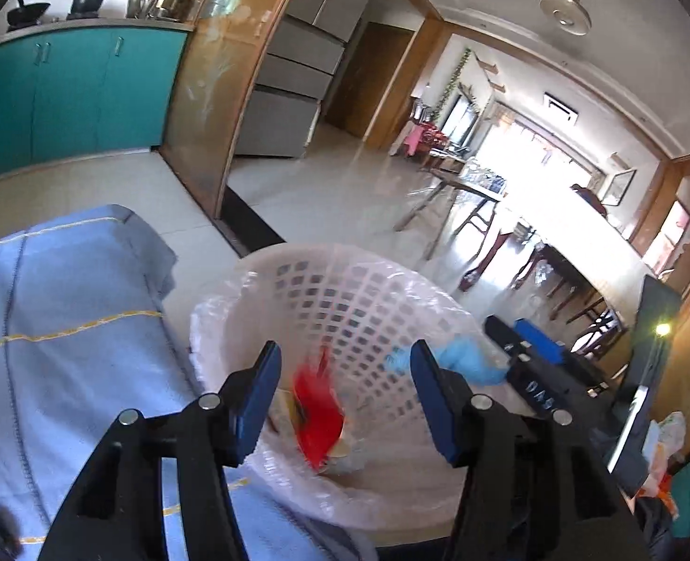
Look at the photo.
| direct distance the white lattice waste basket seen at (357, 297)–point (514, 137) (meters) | 5.71 |
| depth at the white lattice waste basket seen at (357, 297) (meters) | 0.36 |
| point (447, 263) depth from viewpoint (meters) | 1.70 |
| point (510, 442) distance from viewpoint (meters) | 0.06 |
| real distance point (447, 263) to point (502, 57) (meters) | 4.47 |
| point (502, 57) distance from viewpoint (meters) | 3.23 |
